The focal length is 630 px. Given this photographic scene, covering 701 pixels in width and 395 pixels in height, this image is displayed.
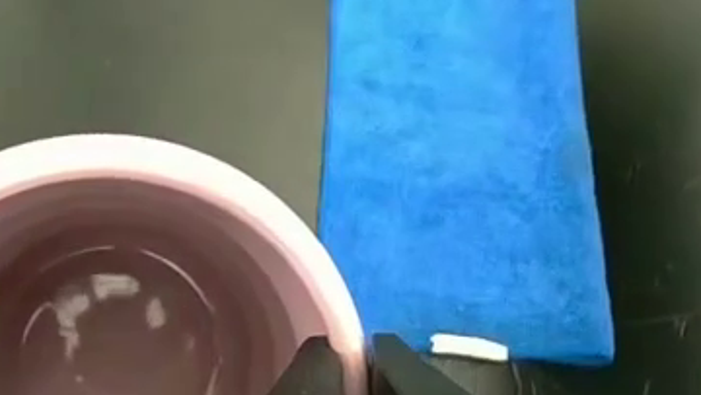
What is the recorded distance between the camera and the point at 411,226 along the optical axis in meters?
0.32

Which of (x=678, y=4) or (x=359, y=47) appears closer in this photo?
(x=359, y=47)

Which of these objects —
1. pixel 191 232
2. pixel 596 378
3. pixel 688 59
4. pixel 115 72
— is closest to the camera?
pixel 191 232

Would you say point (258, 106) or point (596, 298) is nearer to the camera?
point (596, 298)

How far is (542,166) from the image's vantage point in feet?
1.14

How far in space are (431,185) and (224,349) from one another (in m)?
0.22

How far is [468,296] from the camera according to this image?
1.005 feet

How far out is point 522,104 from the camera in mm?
364

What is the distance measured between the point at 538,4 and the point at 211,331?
12.99 inches

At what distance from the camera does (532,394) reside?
296 mm

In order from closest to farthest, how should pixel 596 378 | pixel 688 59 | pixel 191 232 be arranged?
1. pixel 191 232
2. pixel 596 378
3. pixel 688 59

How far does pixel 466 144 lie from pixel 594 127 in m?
0.08

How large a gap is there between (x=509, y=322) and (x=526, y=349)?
1.5 centimetres

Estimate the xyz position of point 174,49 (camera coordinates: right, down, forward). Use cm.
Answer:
(-9.8, -8.2, 35.2)

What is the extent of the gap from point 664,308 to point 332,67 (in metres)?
0.21

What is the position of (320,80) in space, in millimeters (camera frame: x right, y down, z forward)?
(-18, -64, 358)

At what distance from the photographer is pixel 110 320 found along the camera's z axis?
0.423 ft

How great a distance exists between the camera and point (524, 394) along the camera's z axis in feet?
0.97

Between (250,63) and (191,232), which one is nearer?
(191,232)

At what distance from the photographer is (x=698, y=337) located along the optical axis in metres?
0.32

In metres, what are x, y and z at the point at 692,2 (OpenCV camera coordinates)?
(0.212, -0.121, 0.429)

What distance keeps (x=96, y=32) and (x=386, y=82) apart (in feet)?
0.54

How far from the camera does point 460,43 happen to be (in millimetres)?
377
